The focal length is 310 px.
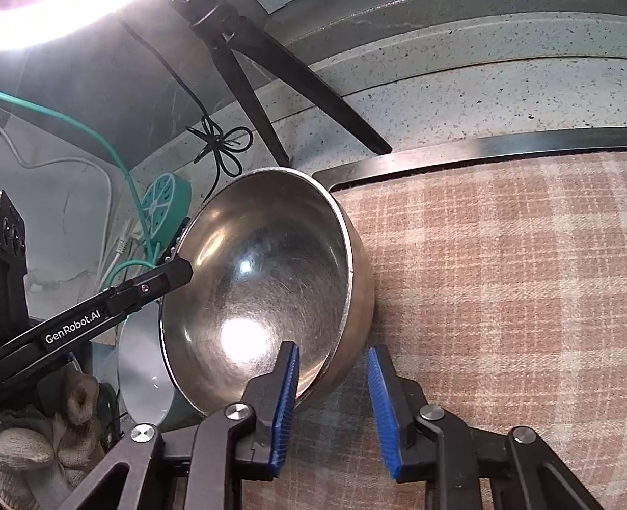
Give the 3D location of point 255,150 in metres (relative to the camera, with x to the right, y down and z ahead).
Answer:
(-0.070, -0.128, 0.364)

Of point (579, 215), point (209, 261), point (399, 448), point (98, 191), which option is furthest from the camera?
point (98, 191)

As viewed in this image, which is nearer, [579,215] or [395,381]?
[395,381]

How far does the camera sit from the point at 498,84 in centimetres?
21.7

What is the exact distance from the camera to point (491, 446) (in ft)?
0.200

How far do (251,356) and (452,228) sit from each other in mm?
148

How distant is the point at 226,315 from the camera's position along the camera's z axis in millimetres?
205

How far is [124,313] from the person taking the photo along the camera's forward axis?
0.145 metres

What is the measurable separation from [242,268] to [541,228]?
192mm

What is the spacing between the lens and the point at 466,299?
161 millimetres

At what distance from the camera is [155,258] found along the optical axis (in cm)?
39.1

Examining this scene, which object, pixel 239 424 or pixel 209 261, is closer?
pixel 239 424

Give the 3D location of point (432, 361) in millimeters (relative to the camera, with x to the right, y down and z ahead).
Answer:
(67, 60, 160)

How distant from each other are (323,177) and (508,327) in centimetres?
20.5

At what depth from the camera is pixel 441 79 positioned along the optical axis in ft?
0.824

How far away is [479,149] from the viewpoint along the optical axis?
8.25 inches

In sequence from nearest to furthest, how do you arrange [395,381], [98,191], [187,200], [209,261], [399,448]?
1. [399,448]
2. [395,381]
3. [209,261]
4. [187,200]
5. [98,191]

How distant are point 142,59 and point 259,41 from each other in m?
0.200

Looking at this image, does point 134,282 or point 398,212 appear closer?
point 134,282

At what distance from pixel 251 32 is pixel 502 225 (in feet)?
0.663

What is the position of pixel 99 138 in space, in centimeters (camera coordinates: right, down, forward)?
(-23.7, -13.1, 27.0)

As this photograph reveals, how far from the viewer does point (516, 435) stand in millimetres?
58

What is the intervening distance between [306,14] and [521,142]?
0.251 metres
